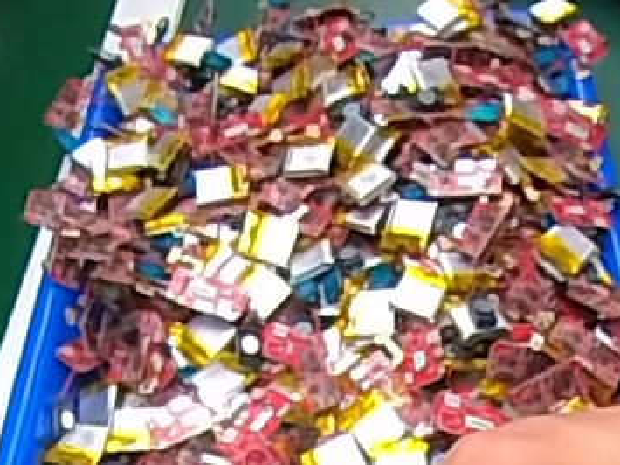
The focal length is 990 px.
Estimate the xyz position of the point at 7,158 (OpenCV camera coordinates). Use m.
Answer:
(-0.402, -0.097, 1.459)

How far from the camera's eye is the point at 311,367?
0.38m

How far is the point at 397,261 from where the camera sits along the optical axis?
1.305 ft

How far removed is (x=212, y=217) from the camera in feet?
1.39

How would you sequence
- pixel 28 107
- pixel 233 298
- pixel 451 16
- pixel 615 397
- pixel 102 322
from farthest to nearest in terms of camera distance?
1. pixel 28 107
2. pixel 451 16
3. pixel 102 322
4. pixel 233 298
5. pixel 615 397

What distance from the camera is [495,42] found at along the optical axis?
475 mm

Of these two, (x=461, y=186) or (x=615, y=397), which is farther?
(x=461, y=186)

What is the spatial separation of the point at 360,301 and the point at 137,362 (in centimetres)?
9.8

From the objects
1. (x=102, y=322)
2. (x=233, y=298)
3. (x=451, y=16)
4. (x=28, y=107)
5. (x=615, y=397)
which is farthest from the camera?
(x=28, y=107)

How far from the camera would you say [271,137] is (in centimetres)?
44.2

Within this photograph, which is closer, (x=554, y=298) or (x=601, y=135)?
(x=554, y=298)

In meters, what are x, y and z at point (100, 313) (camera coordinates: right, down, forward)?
(-0.086, 0.035, 0.436)

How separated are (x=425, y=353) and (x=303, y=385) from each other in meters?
0.05

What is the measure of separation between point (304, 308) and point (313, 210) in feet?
0.15

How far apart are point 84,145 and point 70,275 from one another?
73mm

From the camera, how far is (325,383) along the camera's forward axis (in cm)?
37.1

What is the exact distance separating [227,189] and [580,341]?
16.2cm

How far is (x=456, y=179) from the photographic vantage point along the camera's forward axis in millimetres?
404

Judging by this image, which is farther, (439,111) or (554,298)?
(439,111)

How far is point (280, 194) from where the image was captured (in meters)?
0.42

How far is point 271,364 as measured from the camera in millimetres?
391

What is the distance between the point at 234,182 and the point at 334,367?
0.10 metres

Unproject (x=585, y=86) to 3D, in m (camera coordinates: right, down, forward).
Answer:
(0.133, -0.071, 0.471)
